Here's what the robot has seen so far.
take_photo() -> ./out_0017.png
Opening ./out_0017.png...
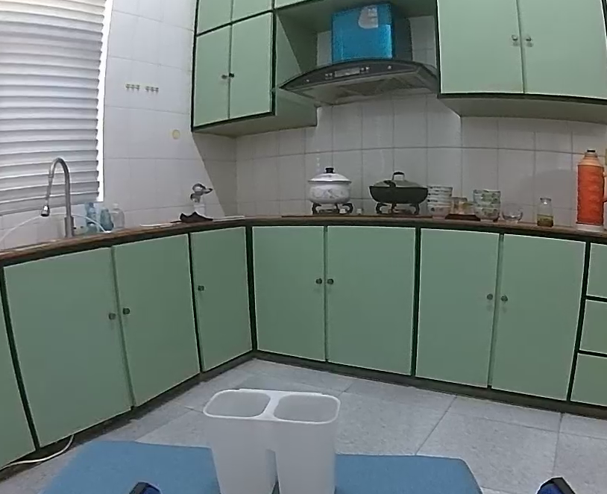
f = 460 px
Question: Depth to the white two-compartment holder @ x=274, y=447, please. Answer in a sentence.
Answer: The camera is separated from the white two-compartment holder @ x=274, y=447 by 47 cm.

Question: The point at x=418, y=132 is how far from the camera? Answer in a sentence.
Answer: The point at x=418, y=132 lies at roughly 249 cm from the camera.

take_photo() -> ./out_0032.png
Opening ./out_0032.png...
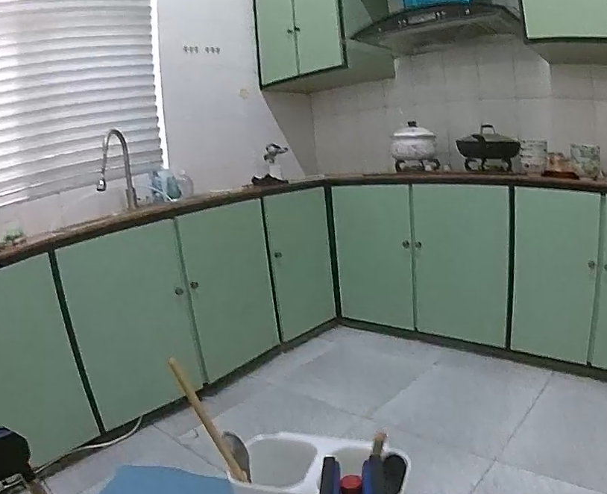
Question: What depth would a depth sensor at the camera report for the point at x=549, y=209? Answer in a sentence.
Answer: Looking through the camera, the point at x=549, y=209 is about 156 cm away.

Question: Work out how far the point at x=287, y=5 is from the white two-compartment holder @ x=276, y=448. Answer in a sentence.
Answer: The Euclidean distance from the point at x=287, y=5 to the white two-compartment holder @ x=276, y=448 measures 253 cm.

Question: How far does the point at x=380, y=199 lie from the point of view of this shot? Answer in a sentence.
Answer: The camera sees the point at x=380, y=199 at a depth of 211 cm.

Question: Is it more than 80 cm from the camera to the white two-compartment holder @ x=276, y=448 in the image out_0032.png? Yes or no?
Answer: No.

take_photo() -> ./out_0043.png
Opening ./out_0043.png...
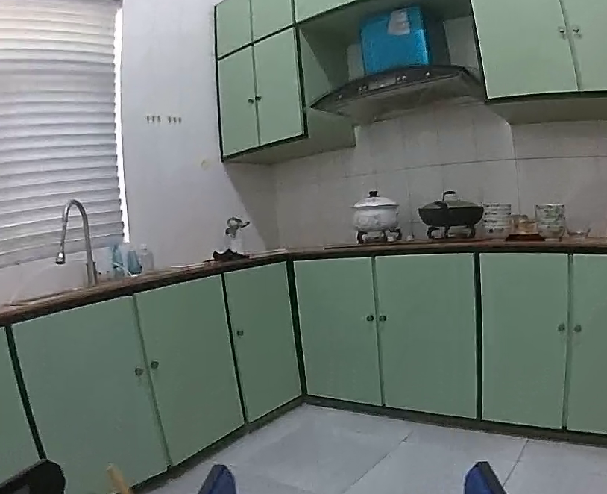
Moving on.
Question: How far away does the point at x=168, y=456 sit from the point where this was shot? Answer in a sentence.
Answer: The camera sees the point at x=168, y=456 at a depth of 159 cm.

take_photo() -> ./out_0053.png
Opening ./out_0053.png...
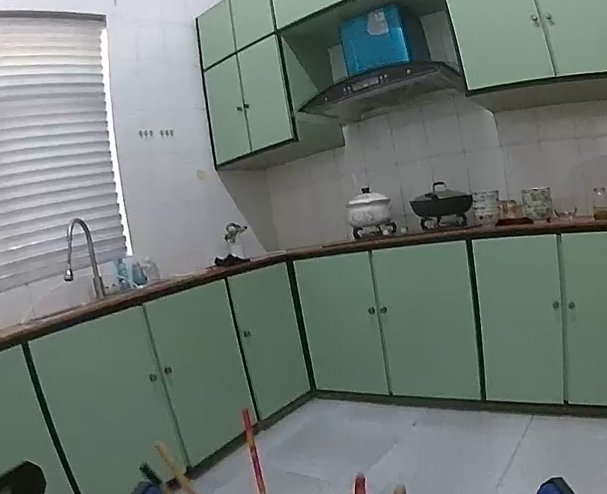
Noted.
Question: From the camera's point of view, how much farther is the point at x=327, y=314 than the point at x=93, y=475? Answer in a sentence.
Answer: Relative to the point at x=93, y=475, the point at x=327, y=314 is further back by 89 cm.

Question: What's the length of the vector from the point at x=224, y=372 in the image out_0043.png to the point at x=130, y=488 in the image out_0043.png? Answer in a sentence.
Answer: Going straight from the point at x=224, y=372 in the image out_0043.png to the point at x=130, y=488 in the image out_0043.png covers 64 cm.

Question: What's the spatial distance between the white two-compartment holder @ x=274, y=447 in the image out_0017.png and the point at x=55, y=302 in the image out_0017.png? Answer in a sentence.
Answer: From the white two-compartment holder @ x=274, y=447 in the image out_0017.png to the point at x=55, y=302 in the image out_0017.png it is 136 cm.

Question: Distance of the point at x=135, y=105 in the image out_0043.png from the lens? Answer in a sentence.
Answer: The point at x=135, y=105 in the image out_0043.png appears at a camera distance of 224 cm.

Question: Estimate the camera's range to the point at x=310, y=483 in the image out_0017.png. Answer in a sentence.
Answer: The point at x=310, y=483 in the image out_0017.png has a depth from the camera of 47 cm.

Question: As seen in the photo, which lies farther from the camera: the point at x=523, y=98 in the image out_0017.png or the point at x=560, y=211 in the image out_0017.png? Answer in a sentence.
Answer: Checking the point at x=523, y=98 in the image out_0017.png against the point at x=560, y=211 in the image out_0017.png, the farther from the camera turns out to be the point at x=560, y=211 in the image out_0017.png.

